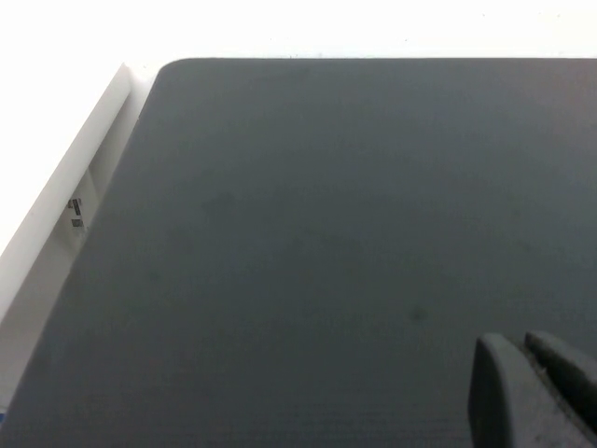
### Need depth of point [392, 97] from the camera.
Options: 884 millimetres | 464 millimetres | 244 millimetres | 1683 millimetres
464 millimetres

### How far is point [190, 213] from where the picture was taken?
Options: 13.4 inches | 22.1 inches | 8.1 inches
13.4 inches

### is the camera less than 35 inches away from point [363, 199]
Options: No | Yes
Yes

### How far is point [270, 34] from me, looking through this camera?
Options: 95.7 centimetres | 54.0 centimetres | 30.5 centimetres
54.0 centimetres

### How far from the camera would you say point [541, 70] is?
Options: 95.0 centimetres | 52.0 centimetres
52.0 centimetres

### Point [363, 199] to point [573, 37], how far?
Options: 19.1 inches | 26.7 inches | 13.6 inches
13.6 inches

